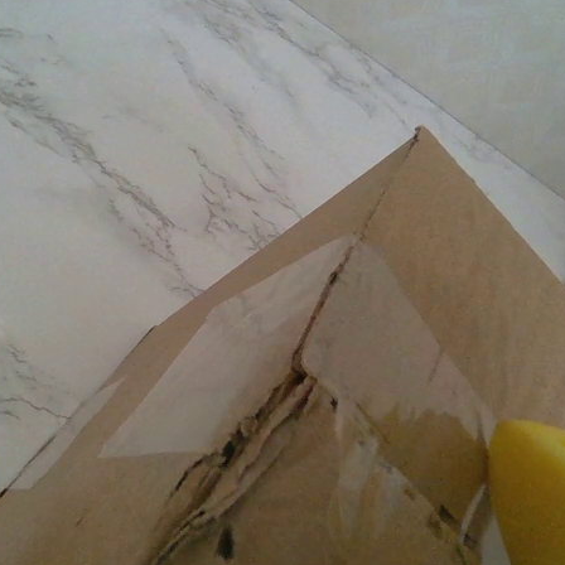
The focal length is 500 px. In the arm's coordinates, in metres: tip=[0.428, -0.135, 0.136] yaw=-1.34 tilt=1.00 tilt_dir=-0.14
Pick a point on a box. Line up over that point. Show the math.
Box: pixel (285, 443)
Where the gripper would land: (231, 446)
Offset right in the image ≈ -0.007 m (measured in the arm's xy plane; from this camera angle, the point appears right of the landing spot)
Offset up in the image ≈ -0.002 m
Image right, in the arm's axes = (cos(yaw), sin(yaw)) = (cos(-1.34), sin(-1.34)) = (0.229, -0.973)
Image up, in the arm's axes = (-sin(yaw), cos(yaw)) = (0.973, 0.229)
Move = offset right · image right + offset up · image up = -0.007 · (0.229, -0.973) + (-0.002) · (0.973, 0.229) = (-0.004, 0.006) m
Goal = tip + move = (0.428, -0.135) + (-0.004, 0.006) = (0.424, -0.129) m
Length of the move = √((-0.004)² + 0.006²) = 0.007 m
Lined up already (within 0.02 m)? 0.007 < 0.02, so yes
